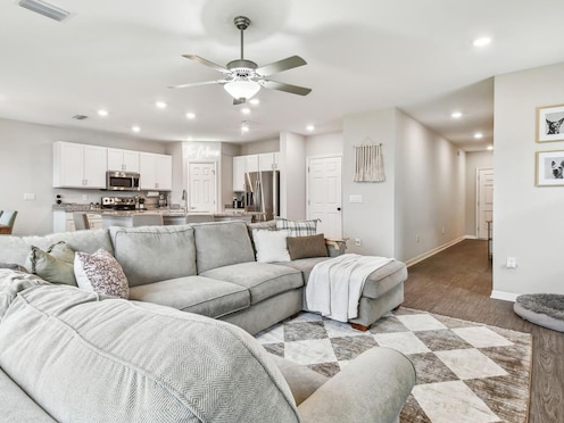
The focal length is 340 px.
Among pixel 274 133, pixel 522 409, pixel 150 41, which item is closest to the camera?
pixel 522 409

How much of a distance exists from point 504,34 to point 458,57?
0.47 m

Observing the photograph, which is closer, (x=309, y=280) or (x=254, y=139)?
(x=309, y=280)

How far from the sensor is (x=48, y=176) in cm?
603

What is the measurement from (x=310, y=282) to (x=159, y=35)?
261 cm

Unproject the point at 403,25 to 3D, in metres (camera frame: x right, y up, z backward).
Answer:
(0.98, 1.52, -2.81)

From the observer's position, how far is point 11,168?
5.56 m

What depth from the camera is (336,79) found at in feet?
13.1

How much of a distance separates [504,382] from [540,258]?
223 cm

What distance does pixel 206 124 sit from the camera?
20.3ft

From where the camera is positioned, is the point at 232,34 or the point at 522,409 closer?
the point at 522,409

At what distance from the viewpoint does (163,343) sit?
537 mm

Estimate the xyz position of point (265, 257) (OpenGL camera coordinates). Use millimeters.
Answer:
(-184, -484, -3548)

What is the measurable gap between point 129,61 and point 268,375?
3.67 meters

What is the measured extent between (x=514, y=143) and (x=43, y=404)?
4645 mm

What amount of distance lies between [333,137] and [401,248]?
282 cm

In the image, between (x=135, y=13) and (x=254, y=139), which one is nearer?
(x=135, y=13)

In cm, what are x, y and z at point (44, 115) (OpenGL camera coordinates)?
(-392, 159, -528)

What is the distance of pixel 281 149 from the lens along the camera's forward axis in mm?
7016

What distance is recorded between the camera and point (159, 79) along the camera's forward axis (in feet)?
12.6

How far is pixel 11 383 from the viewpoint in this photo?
62 cm

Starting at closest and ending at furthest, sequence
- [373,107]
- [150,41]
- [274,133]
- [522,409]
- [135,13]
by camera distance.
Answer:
[522,409] → [135,13] → [150,41] → [373,107] → [274,133]

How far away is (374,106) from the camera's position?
519 centimetres
